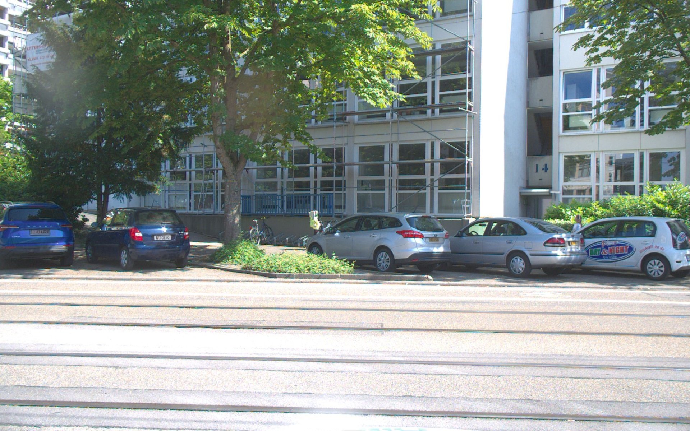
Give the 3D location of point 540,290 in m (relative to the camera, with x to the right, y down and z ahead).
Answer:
(3.76, 1.47, 11.48)

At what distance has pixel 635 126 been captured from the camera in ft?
85.1

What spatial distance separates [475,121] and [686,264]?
400 inches

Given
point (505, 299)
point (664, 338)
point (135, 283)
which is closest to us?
point (664, 338)

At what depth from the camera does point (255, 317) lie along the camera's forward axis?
7986 mm

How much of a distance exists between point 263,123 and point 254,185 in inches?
456

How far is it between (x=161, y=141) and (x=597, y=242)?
14.2m

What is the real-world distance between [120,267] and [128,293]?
17.1 feet

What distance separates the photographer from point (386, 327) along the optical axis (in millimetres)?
7392

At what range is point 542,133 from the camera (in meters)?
32.5

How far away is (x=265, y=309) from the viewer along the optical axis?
8.57 metres

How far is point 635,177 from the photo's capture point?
25.9 m

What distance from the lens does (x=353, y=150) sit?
24759 mm

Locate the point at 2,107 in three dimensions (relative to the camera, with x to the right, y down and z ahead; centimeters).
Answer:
(-2854, -819, 4761)

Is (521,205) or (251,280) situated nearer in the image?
(251,280)

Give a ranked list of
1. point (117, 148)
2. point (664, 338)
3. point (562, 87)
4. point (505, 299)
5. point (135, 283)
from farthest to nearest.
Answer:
point (562, 87) → point (117, 148) → point (135, 283) → point (505, 299) → point (664, 338)

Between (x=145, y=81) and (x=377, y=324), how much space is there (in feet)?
38.9

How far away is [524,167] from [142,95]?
18562 mm

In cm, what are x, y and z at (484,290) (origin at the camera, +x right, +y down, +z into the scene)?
(261, 146, 1134)

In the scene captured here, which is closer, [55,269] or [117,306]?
[117,306]

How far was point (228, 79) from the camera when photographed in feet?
52.8

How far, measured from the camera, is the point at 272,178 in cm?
2878
